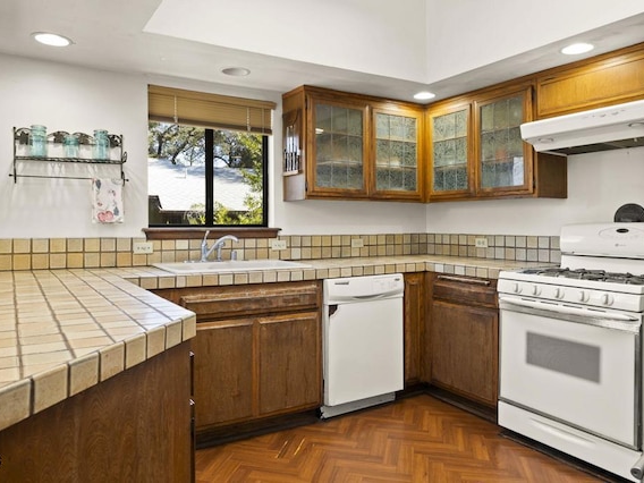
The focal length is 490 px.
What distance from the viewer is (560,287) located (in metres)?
2.50

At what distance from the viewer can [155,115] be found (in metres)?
3.15

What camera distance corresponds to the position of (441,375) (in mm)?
3322

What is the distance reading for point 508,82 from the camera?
10.7 feet

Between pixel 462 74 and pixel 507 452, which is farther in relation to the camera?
pixel 462 74

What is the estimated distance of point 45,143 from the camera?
2.78 meters

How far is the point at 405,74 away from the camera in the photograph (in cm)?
332

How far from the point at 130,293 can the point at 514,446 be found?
215cm

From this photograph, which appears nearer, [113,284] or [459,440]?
[113,284]

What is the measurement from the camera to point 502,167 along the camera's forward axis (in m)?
3.30

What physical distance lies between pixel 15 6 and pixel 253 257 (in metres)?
1.96

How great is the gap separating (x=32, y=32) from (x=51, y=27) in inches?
5.3

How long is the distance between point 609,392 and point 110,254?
2.79 meters

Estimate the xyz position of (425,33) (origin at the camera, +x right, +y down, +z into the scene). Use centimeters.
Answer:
(73, -146, 347)

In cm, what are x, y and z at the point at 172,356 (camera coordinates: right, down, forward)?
(-40, 31, 131)

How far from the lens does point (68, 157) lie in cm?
286

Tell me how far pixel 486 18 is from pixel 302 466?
280 centimetres

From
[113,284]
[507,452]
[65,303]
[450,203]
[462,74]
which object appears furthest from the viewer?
[450,203]

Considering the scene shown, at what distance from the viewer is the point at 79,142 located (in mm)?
2903

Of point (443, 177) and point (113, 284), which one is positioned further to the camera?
point (443, 177)

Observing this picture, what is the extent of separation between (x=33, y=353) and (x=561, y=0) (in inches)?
114

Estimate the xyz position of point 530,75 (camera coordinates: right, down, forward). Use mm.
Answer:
(1319, -1054, 3147)

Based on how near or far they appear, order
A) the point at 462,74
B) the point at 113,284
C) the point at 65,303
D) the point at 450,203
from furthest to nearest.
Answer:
the point at 450,203
the point at 462,74
the point at 113,284
the point at 65,303
